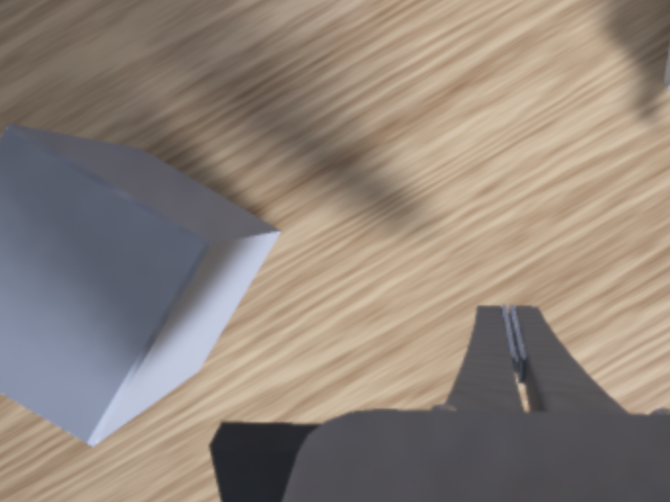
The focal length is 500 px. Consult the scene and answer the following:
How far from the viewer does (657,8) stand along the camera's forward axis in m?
0.127

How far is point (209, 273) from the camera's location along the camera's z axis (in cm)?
11.9

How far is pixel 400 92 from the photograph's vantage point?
0.145m

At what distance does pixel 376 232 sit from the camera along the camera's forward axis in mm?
150

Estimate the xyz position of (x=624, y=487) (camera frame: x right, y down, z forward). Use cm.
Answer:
(3.5, 2.9, 5.8)

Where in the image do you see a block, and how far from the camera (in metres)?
(82, 279), 0.114 metres

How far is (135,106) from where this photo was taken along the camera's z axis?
16.1 cm

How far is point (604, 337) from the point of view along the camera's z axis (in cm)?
13.9

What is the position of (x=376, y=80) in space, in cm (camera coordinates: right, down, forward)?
(1.3, -5.1, 14.6)

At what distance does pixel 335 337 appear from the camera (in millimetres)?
155

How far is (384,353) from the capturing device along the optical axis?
0.502 feet
